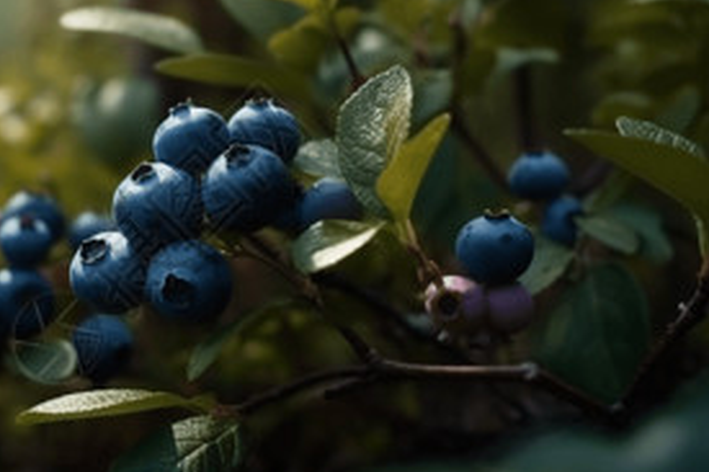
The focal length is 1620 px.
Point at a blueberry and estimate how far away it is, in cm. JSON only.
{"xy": [158, 207], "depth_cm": 21.9}
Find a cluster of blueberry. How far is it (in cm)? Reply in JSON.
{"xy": [199, 205], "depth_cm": 22.2}
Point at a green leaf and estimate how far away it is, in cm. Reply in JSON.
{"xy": [106, 406], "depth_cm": 21.3}
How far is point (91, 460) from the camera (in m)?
0.33
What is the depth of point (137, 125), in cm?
33.5
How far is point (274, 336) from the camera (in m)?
0.31
